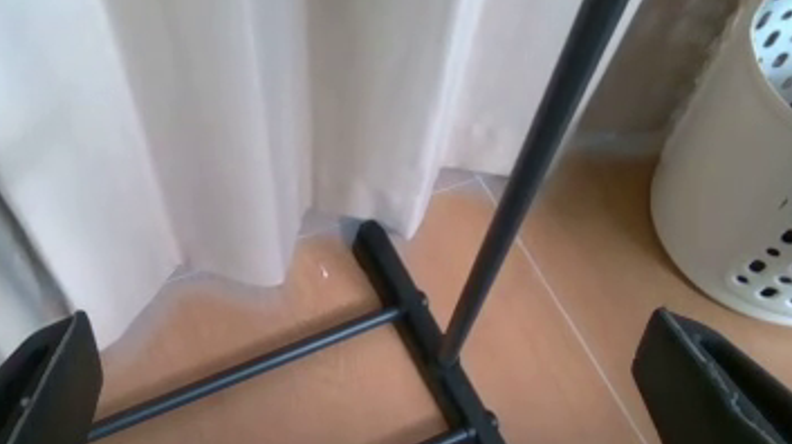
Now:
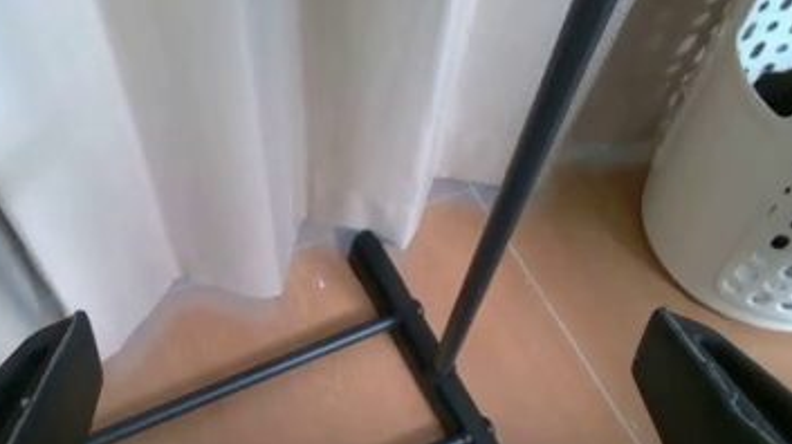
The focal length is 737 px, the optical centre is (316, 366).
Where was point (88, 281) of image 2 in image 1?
[90, 269]
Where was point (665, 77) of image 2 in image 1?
[677, 65]
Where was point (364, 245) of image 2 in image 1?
[369, 235]
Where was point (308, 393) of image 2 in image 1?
[311, 384]
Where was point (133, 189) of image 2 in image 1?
[136, 177]
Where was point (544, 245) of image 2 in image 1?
[551, 236]
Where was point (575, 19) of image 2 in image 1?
[589, 7]
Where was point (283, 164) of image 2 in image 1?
[288, 153]
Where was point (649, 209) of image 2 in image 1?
[657, 202]
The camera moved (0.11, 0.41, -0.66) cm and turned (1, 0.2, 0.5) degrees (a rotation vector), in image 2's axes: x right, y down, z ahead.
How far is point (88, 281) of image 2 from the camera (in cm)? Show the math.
Same point in image 1: (90, 269)
Lens distortion: small
Corrected for the turn = (90, 269) rotated by (-1, -0.2, -0.5) degrees = (87, 284)
Disparity in y = 284 − 281 = 3 px, too small to triangulate
Depth ≈ 70.4 cm
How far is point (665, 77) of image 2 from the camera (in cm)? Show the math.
Same point in image 1: (677, 65)
Lens distortion: small
Corrected for the turn = (677, 65) rotated by (-1, -0.2, -0.5) degrees = (669, 77)
Disparity in x = 669 − 665 = 4 px, too small to triangulate
Depth ≈ 88.9 cm
